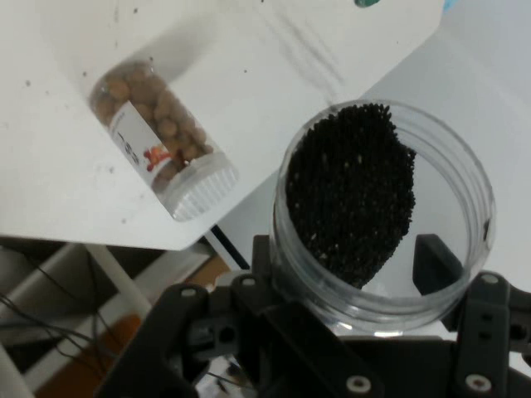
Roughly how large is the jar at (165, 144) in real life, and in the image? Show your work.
Physical size ≈ 13.4 cm
Endpoints: (108, 72), (214, 205)
Size in the image = sqrt((214 - 108)^2 + (205 - 72)^2) = 170 px
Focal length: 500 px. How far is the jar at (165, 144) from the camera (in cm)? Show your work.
Distance = focal length * physical size / size in the image = 500 * 13.4 / 170 = 39.4 cm
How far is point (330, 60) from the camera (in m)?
0.67
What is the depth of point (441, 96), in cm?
106.7
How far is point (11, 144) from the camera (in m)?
0.39
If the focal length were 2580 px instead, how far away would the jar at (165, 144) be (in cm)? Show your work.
Distance = focal length * physical size / size in the image = 2580 * 13.4 / 170 = 203.4 cm
